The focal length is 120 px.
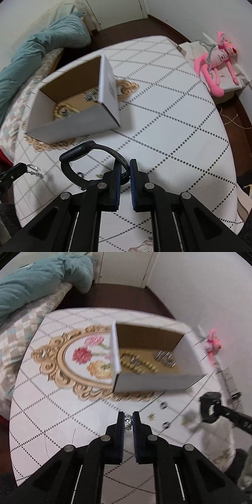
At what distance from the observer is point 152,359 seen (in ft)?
0.919

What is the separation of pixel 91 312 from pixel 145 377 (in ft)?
0.996

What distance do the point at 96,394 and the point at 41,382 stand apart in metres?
0.121

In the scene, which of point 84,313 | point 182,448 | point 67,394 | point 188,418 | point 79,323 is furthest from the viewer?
point 84,313

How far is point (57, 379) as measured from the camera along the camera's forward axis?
209 mm

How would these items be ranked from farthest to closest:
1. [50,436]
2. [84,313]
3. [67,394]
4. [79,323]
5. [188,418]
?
[84,313] → [79,323] → [188,418] → [67,394] → [50,436]

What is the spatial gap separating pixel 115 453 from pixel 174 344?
296mm

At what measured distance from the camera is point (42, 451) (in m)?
0.137

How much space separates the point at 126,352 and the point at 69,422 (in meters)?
0.186

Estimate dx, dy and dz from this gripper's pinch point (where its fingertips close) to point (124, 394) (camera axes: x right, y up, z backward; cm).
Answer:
(-0.5, 0.9, -9.5)

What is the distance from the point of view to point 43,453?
0.135 m

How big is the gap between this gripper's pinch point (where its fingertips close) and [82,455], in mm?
77

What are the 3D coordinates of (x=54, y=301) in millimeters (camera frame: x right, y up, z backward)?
(-320, 344, -377)

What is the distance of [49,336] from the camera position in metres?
0.257

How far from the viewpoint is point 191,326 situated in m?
0.961

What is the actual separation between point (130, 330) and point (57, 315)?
0.866 ft

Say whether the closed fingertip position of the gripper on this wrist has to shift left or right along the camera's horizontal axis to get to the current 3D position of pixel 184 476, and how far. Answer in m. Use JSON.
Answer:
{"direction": "right", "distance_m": 0.029}

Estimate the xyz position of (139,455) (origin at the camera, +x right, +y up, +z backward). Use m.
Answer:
(0.008, -0.046, -0.059)

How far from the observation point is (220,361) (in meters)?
0.696

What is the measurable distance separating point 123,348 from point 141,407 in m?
0.144

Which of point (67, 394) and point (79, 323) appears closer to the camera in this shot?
point (67, 394)

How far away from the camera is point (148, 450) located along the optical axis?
0.063 meters

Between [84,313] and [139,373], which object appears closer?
[139,373]

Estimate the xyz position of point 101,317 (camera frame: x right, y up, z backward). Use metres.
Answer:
(-0.076, 0.185, -0.327)

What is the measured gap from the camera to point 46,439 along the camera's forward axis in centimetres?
15.0

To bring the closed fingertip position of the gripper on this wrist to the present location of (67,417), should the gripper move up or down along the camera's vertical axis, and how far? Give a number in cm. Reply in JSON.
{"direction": "down", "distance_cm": 2.7}

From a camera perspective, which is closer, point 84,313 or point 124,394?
point 124,394
